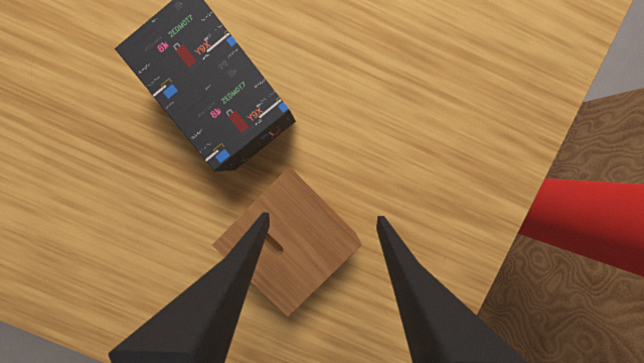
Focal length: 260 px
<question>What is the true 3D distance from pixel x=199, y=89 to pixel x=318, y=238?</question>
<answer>About 12.2 centimetres</answer>
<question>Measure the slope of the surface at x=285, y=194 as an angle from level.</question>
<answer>About 0 deg</answer>
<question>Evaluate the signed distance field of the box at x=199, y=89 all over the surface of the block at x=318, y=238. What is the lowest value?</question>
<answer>About 2.7 centimetres</answer>
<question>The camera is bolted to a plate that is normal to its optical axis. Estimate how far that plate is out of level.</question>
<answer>About 4 deg</answer>
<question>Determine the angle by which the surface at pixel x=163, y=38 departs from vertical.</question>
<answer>About 90 deg</answer>
